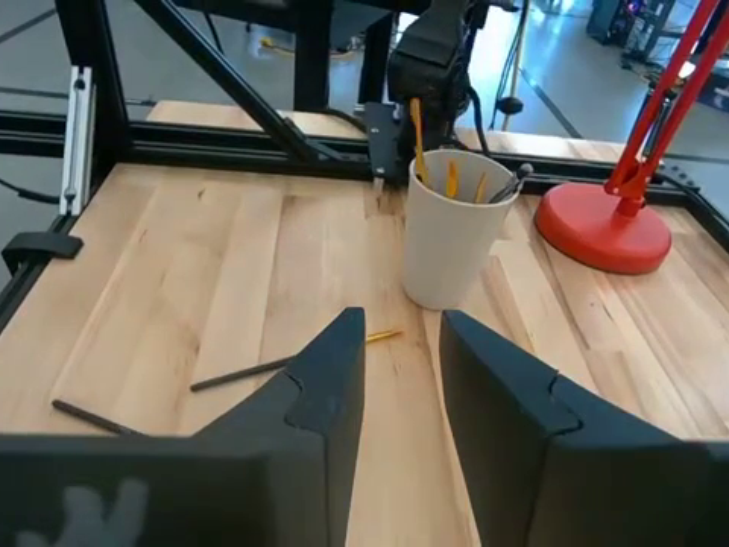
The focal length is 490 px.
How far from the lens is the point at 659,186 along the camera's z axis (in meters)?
0.65

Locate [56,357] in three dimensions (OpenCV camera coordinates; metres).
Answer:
(-0.226, 0.062, 0.359)

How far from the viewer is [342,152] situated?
62.9 centimetres

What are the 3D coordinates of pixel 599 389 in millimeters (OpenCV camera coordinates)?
(190, 94, 398)

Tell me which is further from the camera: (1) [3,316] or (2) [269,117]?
(2) [269,117]

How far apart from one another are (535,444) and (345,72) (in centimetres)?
303.3

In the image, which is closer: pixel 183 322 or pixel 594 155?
pixel 183 322

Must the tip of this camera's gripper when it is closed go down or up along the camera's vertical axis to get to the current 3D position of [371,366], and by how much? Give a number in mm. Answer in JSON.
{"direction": "down", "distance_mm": 54}

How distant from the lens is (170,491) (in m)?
0.03

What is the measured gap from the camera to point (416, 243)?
405 mm

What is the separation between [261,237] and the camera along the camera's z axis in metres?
0.49

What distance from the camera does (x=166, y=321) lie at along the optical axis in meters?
0.40

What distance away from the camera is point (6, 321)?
37.9cm

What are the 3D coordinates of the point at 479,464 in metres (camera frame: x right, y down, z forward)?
(0.019, 0.032, 0.082)

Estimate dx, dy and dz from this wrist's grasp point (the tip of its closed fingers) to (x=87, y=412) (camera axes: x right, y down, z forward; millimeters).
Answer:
(-195, 74, 217)

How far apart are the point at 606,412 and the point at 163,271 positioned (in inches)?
17.03

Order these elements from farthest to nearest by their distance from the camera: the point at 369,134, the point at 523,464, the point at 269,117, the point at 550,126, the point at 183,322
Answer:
the point at 550,126, the point at 369,134, the point at 269,117, the point at 183,322, the point at 523,464

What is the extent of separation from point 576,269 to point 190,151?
1.479ft

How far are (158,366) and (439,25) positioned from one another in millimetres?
430

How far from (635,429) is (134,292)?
0.42 meters

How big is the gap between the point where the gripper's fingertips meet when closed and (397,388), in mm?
275

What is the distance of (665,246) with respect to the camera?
1.729 feet

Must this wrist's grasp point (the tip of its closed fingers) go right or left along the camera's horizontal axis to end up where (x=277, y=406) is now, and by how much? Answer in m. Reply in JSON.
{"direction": "left", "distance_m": 0.022}

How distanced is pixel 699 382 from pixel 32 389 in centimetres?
52.1

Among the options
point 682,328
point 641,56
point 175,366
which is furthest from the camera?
point 641,56

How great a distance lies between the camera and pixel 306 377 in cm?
7.2

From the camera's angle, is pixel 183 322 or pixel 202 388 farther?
pixel 183 322
